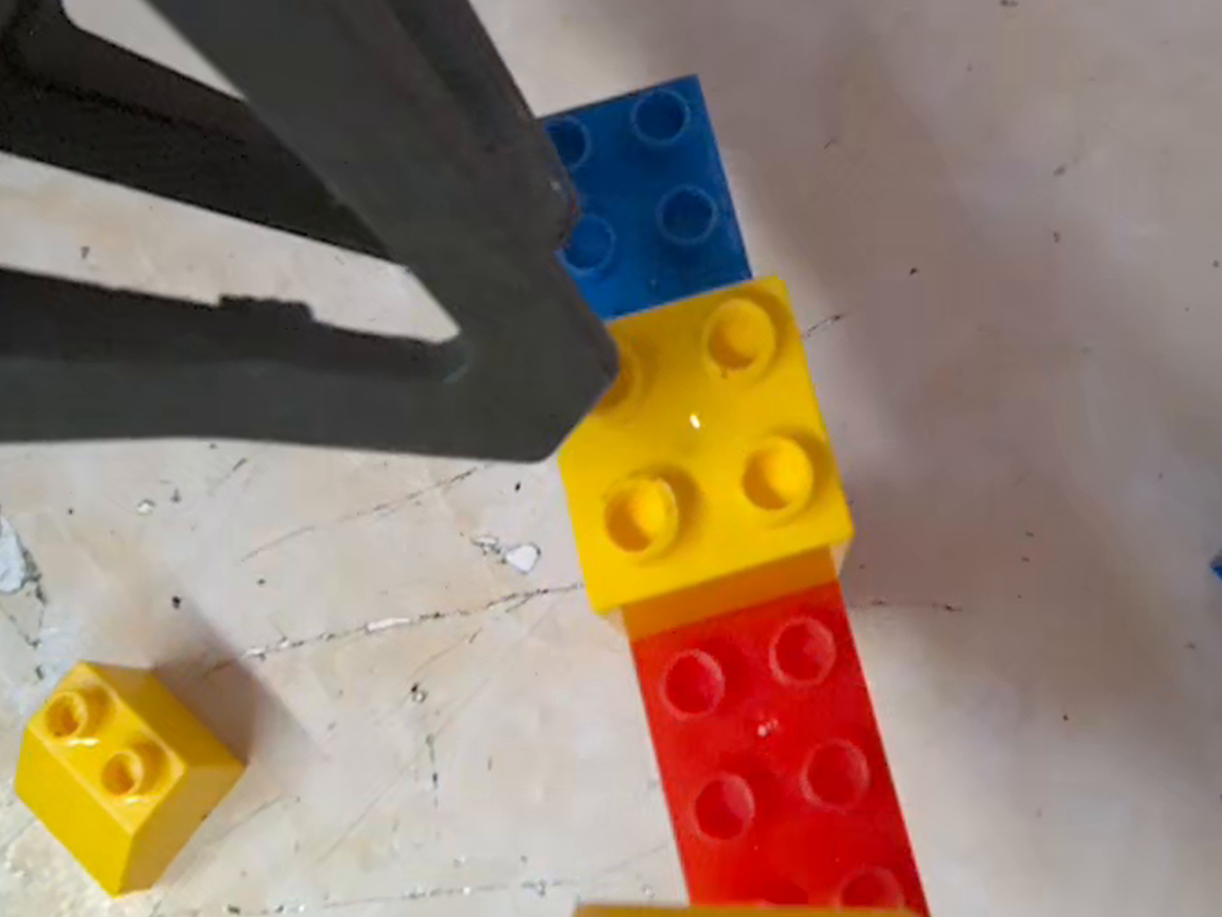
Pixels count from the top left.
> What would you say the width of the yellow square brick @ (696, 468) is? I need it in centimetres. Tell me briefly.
Somewhere near 3.1 centimeters.
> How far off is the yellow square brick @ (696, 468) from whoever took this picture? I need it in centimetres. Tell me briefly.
Close to 14.3 centimeters.
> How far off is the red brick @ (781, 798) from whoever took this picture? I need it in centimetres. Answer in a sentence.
Its depth is about 16.7 centimeters.
